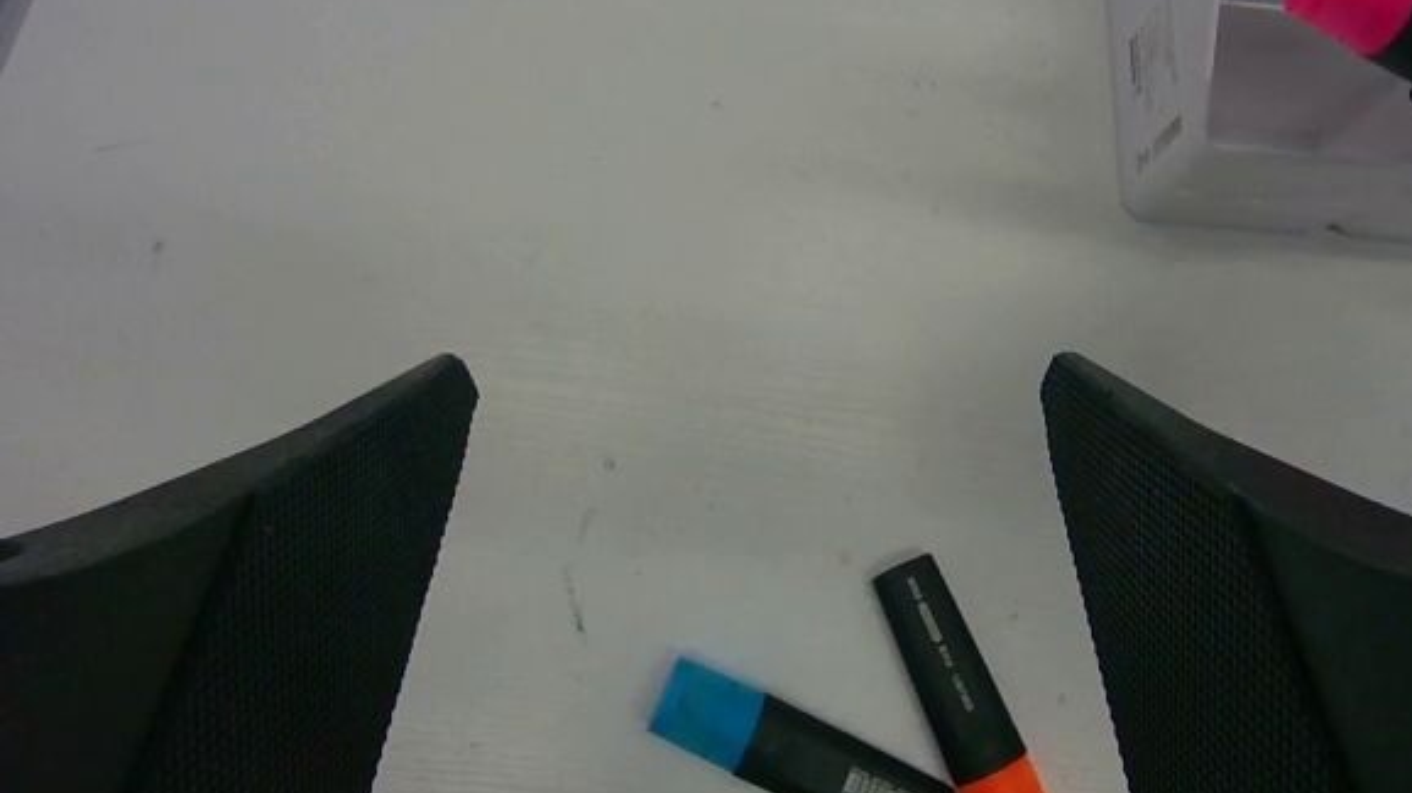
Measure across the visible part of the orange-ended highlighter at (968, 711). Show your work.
Actual size ≈ 2.5 cm
Opposite edges: (931, 727), (999, 698)
Apparent size = √((999 - 931)² + (727 - 698)²) = 74 px
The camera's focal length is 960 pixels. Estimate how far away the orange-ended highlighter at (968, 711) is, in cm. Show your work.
Depth = focal length × actual size / apparent size = 960 × 2.5 / 74 = 32.4 cm
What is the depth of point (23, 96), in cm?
37.6
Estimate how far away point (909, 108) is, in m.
0.41
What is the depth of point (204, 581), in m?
0.08
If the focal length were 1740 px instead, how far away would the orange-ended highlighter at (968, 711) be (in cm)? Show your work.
Depth = focal length × actual size / apparent size = 1740 × 2.5 / 74 = 58.8 cm
